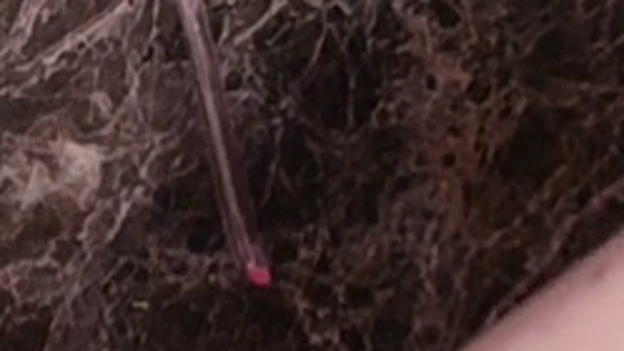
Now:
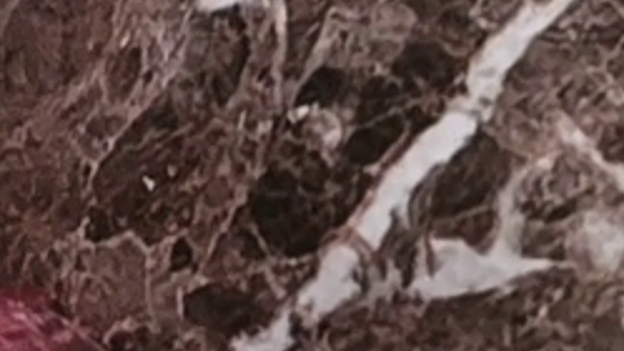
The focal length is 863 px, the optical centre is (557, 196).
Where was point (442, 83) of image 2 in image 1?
out of view
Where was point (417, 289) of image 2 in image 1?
out of view
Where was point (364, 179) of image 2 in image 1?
out of view
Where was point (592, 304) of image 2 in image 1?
out of view
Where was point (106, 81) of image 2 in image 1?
out of view
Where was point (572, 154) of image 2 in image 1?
out of view
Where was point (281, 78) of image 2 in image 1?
out of view
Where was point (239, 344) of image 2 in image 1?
out of view
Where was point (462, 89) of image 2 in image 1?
out of view
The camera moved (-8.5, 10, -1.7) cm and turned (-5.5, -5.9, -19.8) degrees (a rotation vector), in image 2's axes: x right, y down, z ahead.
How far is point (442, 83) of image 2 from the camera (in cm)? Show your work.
Same point in image 1: out of view, so can't triangulate
Estimated depth: about 12.7 cm
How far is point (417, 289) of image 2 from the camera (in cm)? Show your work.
Same point in image 1: out of view, so can't triangulate
Estimated depth: about 12.5 cm
